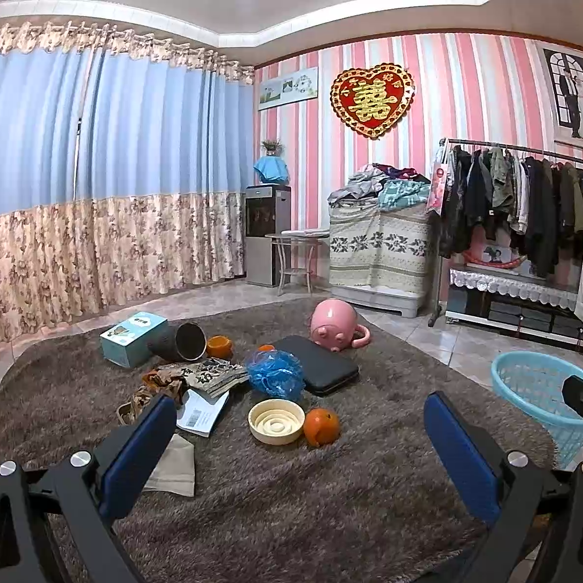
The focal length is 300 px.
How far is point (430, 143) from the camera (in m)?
2.057
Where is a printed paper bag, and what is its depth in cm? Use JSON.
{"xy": [210, 374], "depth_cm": 36.9}
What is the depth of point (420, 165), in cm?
216.8
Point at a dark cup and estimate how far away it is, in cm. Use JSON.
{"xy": [182, 341], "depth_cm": 40.5}
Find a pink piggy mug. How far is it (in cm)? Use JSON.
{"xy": [334, 324], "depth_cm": 48.3}
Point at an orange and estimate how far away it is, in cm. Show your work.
Position in the image: (321, 427)
Endpoints: (303, 430), (339, 421)
Apparent size = √((339 - 303)² + (430 - 421)²) = 37 px
True size ≈ 3.7 cm
Depth = focal length · true size / apparent size = 300 · 3.7 / 37 = 30.0 cm
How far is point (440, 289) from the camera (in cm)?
219.9
